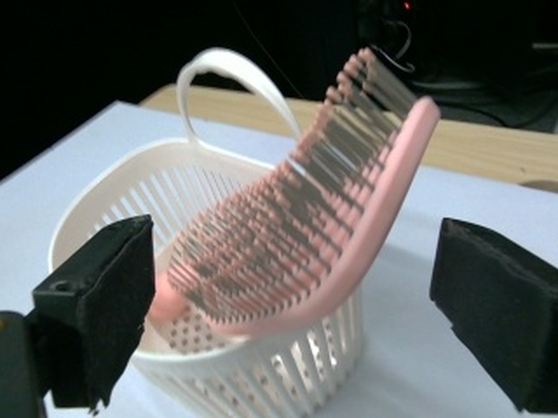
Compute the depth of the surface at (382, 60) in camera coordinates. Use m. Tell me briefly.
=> Somewhere near 1.359 m.
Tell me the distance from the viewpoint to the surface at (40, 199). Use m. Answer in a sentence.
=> The camera is 0.416 m from the surface at (40, 199).
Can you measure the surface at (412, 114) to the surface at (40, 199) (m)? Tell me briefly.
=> Roughly 0.443 m in a straight line.
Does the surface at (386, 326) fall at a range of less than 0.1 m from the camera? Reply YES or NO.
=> NO
